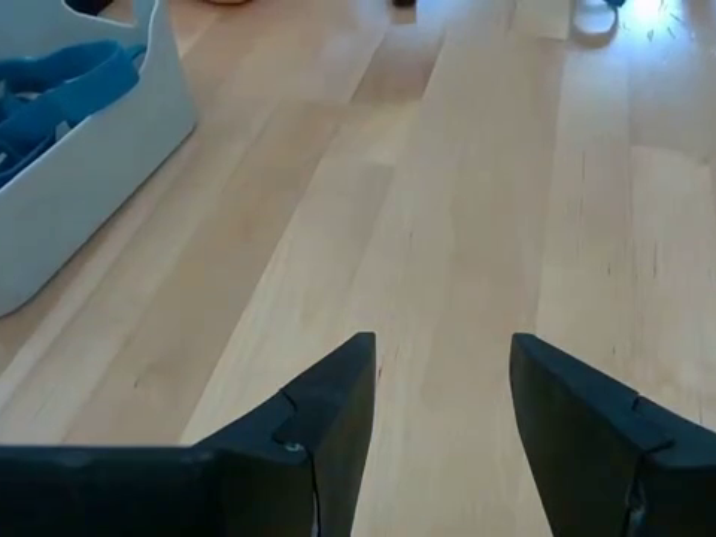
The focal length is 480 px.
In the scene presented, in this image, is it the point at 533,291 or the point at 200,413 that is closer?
the point at 200,413

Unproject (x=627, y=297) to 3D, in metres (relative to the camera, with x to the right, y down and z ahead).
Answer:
(0.133, 0.014, 0.227)

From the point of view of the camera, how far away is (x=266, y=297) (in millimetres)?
243

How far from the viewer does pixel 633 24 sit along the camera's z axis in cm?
36.4

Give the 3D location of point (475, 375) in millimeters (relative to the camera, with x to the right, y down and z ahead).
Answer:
(52, 47, 211)

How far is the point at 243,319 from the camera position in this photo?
0.775 feet

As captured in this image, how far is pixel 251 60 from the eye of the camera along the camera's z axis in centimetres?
36.3

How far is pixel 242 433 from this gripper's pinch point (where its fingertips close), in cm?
5.6

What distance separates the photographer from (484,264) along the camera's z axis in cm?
24.4

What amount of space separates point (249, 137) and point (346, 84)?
81 millimetres

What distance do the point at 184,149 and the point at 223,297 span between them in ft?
0.385

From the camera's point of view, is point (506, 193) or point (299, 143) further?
point (299, 143)

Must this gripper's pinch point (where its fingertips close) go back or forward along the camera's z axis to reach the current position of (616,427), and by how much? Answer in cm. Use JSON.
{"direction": "back", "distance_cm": 4.6}

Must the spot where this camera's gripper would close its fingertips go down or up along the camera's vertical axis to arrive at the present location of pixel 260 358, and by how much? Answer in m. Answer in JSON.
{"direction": "down", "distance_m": 0.021}

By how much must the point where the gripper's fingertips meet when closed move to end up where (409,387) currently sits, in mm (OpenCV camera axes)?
(3, 32, 102)

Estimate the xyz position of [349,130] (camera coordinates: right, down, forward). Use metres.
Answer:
(-0.004, -0.088, 0.311)

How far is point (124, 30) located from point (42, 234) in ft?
0.469

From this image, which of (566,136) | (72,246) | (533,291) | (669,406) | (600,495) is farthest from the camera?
(566,136)

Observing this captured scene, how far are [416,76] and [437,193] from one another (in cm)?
11.3

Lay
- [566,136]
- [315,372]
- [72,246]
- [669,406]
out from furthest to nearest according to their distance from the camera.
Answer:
[566,136]
[72,246]
[669,406]
[315,372]

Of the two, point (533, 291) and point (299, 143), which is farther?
point (299, 143)

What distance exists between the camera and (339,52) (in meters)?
0.362

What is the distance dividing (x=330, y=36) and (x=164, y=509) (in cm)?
39.3

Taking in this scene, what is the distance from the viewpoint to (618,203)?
0.261 m

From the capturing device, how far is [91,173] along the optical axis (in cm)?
25.8

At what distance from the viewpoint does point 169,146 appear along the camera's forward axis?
30.5 cm

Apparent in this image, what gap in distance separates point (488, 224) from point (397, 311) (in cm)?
7.4
